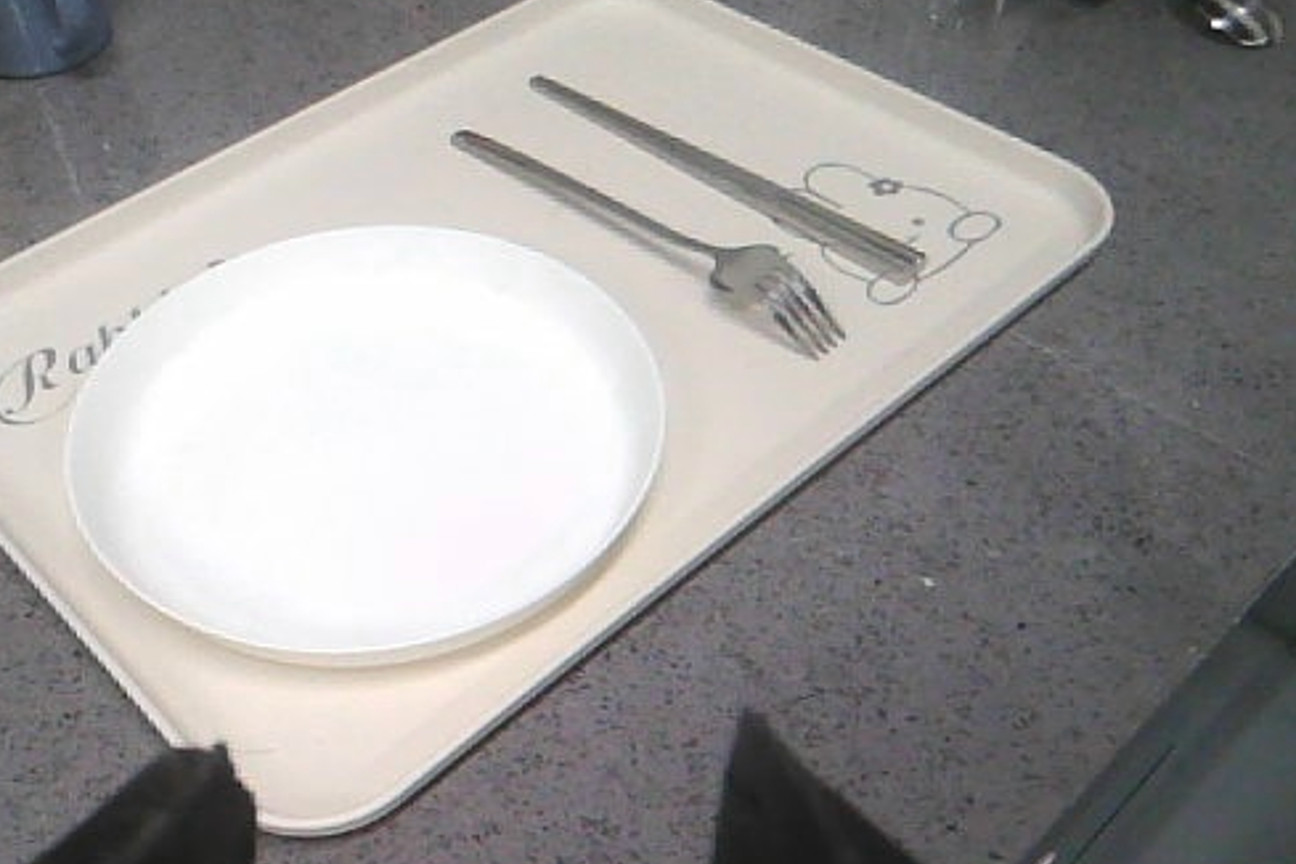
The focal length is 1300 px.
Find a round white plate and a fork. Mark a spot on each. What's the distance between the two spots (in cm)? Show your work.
Round white plate: at (364, 441), depth ≈ 41.4 cm
Fork: at (754, 271), depth ≈ 45.0 cm
Gap across the image ≈ 14.5 cm
Depth gap = 45.0 − 41.4 = 3.6 cm
Total distance = √(gap across the image² + depth gap²) = √(14.5² + 3.6²) = 14.9 cm
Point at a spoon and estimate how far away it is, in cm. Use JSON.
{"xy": [1236, 19], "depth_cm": 54.4}
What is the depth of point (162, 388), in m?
0.430
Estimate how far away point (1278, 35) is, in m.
0.538
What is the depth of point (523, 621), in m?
0.367
